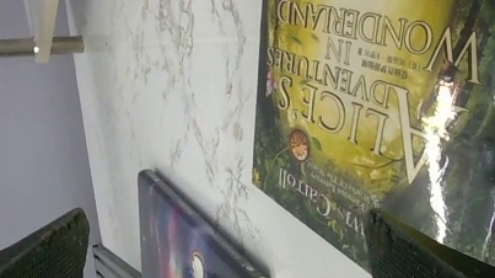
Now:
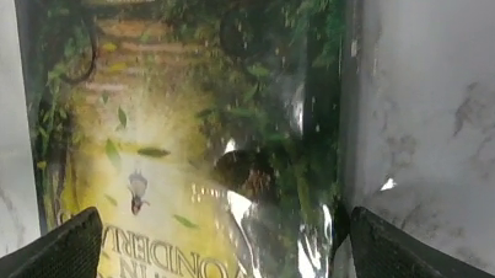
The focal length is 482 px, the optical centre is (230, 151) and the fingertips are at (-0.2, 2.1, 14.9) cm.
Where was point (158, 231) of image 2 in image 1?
[370, 2]
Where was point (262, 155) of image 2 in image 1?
out of view
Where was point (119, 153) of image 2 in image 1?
out of view
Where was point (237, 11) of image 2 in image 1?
out of view
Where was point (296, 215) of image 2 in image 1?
out of view
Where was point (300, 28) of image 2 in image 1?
out of view
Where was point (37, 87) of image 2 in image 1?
out of view
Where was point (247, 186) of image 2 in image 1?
out of view
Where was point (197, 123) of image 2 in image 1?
out of view
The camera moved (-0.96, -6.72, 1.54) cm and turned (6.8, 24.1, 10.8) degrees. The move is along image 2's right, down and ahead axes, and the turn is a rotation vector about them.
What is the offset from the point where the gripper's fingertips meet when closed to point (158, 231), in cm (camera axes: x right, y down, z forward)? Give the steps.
Match in image 1: (370, 2)
Lens distortion: small
Corrected for the turn = (370, 2) rotated by (-6.8, -24.1, -10.8) degrees = (139, 62)
Disparity in y = 62 - 231 = -169 px
Pixels from centre = 62 - 151 = -89 px
Depth = (focal length × move down - pixels from centre × move ahead) / disparity = (482 × (-6.72) - (-89) × 1.54) / (-169) = (-3239.04 - (-137.06)) / (-169) = -3101.98 / (-169) = 18.4 cm
Right of the camera = (x - centre x) × depth / focal length = (158 - 230) × 18.4 / 482 = -2.7 cm
Down from the camera = (y - centre y) × depth / focal length = (231 - 151) × 18.4 / 482 = 3.1 cm
Offset = (right, down, depth) - fingertips = (-2.7, 3.1, 18.4) - (-0.2, 2.1, 14.9) = (-2.5, 1.0, 3.5) cm
Between the fingers? no
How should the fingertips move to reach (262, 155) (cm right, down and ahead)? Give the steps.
Match in image 1: out of view, so can't triangulate
Estimated depth ≈ 14.8 cm
Right of the camera = (x - centre x) × depth / focal length = (262 - 230) × 14.8 / 482 = 1.0 cm
Down from the camera = (y - centre y) × depth / focal length = (155 - 151) × 14.8 / 482 = 0.1 cm
Offset = (right, down, depth) - fingertips = (1.0, 0.1, 14.8) - (-0.2, 2.1, 14.9) = (1.2, -2.0, -0.1) cm
Between the fingers? maybe
